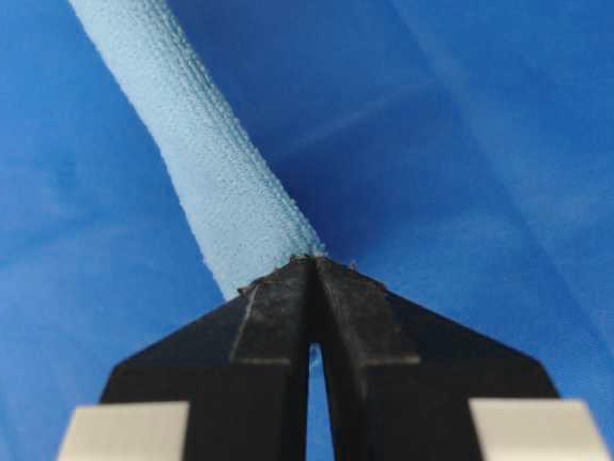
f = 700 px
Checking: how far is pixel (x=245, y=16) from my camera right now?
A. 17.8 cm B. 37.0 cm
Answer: B
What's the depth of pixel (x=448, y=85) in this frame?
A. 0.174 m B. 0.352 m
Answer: B
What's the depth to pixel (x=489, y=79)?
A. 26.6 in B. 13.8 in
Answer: B
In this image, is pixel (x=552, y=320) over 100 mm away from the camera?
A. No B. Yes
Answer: B
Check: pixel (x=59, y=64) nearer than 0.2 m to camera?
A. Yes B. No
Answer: B
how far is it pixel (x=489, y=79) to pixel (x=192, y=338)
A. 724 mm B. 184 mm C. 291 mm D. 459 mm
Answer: C
